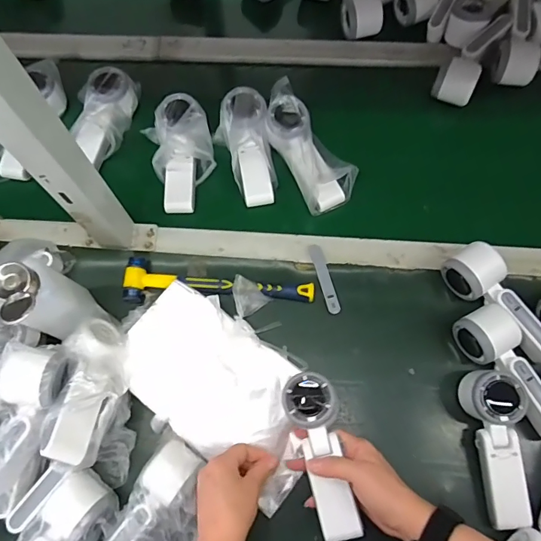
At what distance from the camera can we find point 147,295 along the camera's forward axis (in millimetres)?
579

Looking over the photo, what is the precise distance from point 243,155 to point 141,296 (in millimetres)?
243

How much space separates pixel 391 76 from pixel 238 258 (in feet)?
1.616

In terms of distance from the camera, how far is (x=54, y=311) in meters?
0.523

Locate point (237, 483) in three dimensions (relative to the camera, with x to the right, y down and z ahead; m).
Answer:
(-0.033, 0.215, 0.447)

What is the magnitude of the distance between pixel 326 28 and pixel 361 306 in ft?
1.757

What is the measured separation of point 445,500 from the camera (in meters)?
0.522

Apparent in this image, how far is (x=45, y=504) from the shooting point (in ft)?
1.567

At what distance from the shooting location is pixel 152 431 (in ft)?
1.759

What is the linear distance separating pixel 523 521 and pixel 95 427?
46.9cm

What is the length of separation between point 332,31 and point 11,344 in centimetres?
72.9

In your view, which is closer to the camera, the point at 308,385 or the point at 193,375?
the point at 308,385

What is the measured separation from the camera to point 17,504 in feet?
1.593

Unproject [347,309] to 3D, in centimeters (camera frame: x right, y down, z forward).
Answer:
(10.1, 5.1, 59.1)

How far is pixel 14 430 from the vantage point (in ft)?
1.474

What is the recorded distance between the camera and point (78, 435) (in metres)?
0.448

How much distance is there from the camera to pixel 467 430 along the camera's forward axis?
0.542 metres

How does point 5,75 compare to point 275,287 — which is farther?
point 275,287

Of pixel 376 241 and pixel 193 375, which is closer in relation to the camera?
pixel 193 375

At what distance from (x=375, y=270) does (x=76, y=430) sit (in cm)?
40.0

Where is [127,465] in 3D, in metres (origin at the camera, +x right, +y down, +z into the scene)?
(-0.170, 0.232, 0.526)

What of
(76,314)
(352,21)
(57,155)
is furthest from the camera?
(352,21)

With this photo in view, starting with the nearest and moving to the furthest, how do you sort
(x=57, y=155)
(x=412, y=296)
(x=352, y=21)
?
(x=57, y=155), (x=412, y=296), (x=352, y=21)
